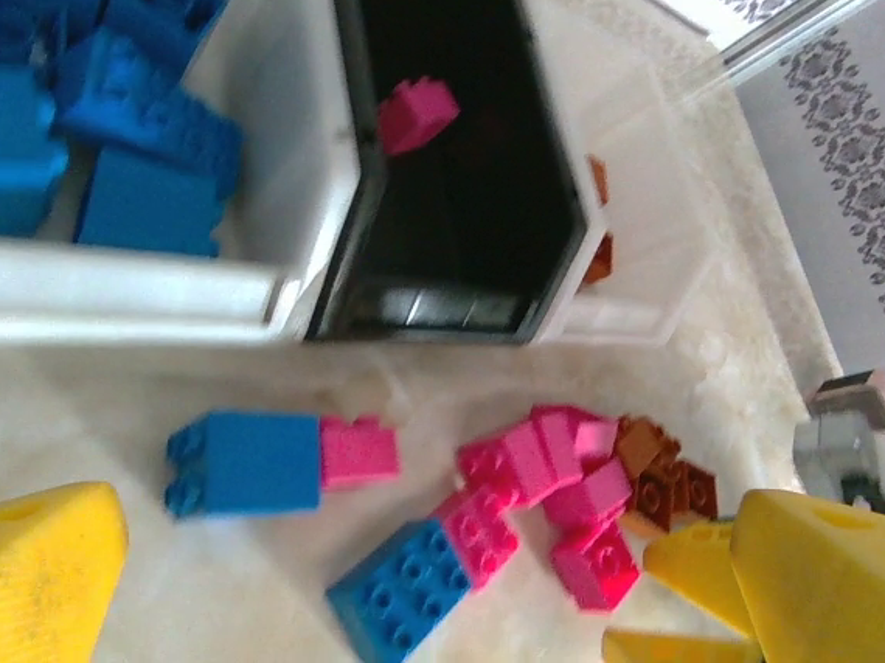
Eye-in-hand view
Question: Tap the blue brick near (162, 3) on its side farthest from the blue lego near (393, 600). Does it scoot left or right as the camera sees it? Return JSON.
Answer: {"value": "right"}

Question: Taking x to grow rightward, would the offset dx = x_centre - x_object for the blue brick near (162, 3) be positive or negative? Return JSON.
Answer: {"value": "positive"}

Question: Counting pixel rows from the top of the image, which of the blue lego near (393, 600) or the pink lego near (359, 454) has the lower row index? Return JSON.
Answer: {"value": "the pink lego"}

